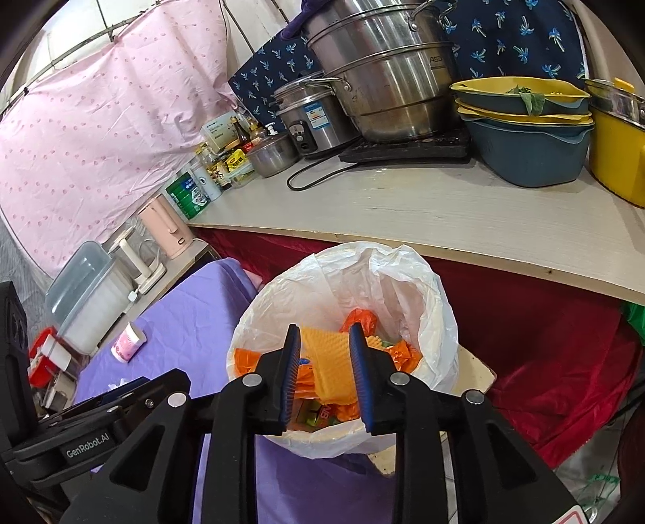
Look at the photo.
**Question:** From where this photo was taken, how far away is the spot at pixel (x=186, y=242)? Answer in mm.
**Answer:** It's about 866 mm away.

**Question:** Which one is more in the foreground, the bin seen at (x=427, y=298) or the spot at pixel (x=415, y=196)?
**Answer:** I'd say the bin seen at (x=427, y=298).

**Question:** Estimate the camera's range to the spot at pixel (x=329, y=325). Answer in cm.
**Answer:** It's 39.8 cm away.

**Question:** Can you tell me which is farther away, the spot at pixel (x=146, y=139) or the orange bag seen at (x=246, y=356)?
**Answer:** The spot at pixel (x=146, y=139).

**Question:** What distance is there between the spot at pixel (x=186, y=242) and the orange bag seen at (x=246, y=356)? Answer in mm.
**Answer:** Around 773 mm.

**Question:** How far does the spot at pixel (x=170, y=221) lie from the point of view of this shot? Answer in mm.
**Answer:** That's 780 mm.

